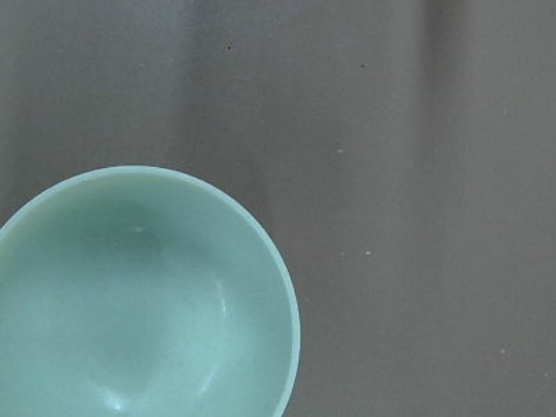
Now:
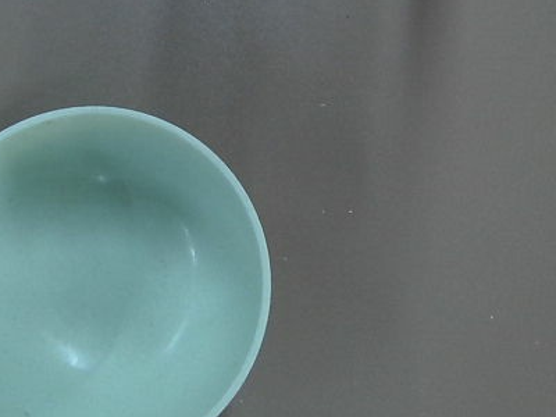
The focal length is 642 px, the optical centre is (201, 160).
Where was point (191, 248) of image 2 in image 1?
[220, 293]
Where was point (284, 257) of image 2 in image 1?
[306, 297]
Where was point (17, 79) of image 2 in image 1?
[49, 131]
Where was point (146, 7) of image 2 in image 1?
[171, 59]
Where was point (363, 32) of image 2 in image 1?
[377, 80]
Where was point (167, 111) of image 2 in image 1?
[193, 159]
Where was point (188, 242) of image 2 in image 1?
[217, 287]
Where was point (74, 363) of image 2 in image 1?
[110, 405]
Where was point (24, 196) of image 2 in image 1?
[61, 246]
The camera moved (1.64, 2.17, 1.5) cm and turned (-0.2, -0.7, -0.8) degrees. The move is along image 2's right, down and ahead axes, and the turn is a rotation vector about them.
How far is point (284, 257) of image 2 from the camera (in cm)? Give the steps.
In image 1: (306, 297)
Lens distortion: small
With the camera's turn undone = (306, 297) rotated by (0.2, 0.7, 0.8) degrees = (312, 296)
Disparity in y = 296 - 257 = 39 px
Pixels from centre = 296 - 160 = 136 px
Depth = (focal length × move down - pixels from centre × move ahead) / disparity = (642 × 2.17 - 136 × 1.5) / 39 = (1393.14 - 204) / 39 = 1189.14 / 39 = 30.5 cm
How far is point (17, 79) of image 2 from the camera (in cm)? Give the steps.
In image 1: (49, 131)
Lens distortion: small
With the camera's turn undone = (49, 131) rotated by (0.2, 0.7, 0.8) degrees = (58, 127)
Disparity in y = 127 - 79 = 48 px
Pixels from centre = 127 - 160 = -33 px
Depth = (focal length × move down - pixels from centre × move ahead) / disparity = (642 × 2.17 - (-33) × 1.5) / 48 = (1393.14 - (-49.5)) / 48 = 1442.64 / 48 = 30.1 cm
